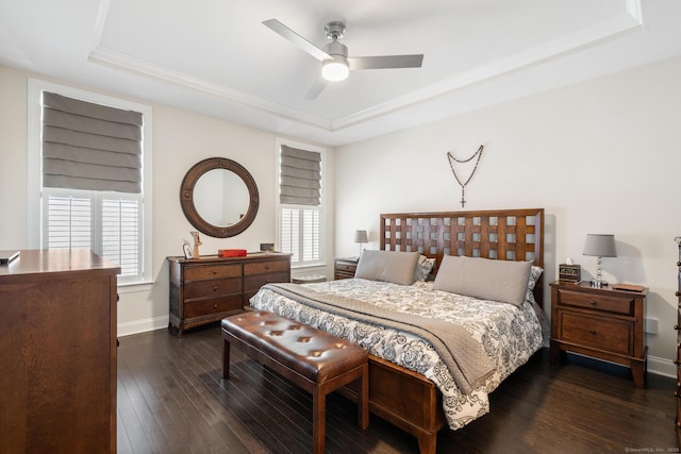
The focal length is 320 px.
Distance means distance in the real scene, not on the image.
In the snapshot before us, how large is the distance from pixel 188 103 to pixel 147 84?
562 mm

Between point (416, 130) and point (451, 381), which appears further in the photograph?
point (416, 130)

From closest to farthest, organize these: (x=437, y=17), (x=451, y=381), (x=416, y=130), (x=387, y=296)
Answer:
(x=451, y=381)
(x=437, y=17)
(x=387, y=296)
(x=416, y=130)

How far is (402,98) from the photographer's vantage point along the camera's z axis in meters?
3.96

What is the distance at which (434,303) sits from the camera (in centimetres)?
286

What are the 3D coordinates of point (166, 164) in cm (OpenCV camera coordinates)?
(-219, -79, 402)

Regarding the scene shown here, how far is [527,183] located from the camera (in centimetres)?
361

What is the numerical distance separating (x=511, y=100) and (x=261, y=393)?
3.99 m

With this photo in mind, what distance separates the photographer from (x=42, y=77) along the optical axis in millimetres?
3213

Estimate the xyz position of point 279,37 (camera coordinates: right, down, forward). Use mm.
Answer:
(-526, -1630, 2746)

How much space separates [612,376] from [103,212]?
17.4ft

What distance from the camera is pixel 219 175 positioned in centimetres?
448

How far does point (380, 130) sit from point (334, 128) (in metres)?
0.72

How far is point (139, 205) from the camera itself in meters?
3.85

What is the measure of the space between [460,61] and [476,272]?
208 cm

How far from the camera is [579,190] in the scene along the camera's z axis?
3.26 metres

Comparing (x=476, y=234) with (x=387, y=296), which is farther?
(x=476, y=234)

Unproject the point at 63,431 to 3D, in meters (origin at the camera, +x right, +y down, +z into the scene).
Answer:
(-1.08, 0.80, 1.25)

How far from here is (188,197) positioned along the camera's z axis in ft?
13.7

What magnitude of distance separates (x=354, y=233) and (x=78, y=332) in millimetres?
4469

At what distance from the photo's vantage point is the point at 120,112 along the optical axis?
3650 mm

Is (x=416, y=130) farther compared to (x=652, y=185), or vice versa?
(x=416, y=130)

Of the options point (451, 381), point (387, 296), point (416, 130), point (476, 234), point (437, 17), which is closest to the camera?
point (451, 381)
